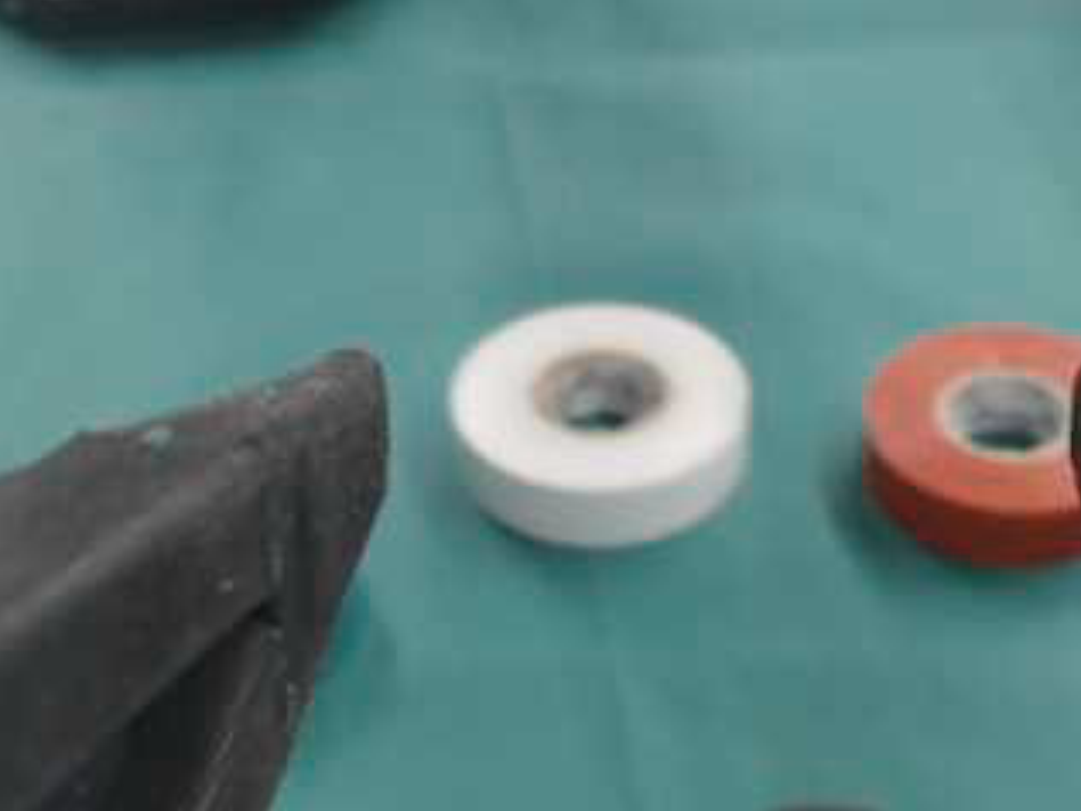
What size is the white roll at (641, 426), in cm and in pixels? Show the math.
Real span ≈ 7.5 cm
Endpoints: (453, 426), (747, 426)
Span in the image = 747 - 453 = 294 px
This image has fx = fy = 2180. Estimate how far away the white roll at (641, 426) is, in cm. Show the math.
Depth = focal length × real span / span in the image = 2180 × 7.5 / 294 = 55.6 cm
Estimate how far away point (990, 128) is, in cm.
71.3
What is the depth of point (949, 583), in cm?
54.3
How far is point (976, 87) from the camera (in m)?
0.73
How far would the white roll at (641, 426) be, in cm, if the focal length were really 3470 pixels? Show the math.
Depth = focal length × real span / span in the image = 3470 × 7.5 / 294 = 88.5 cm
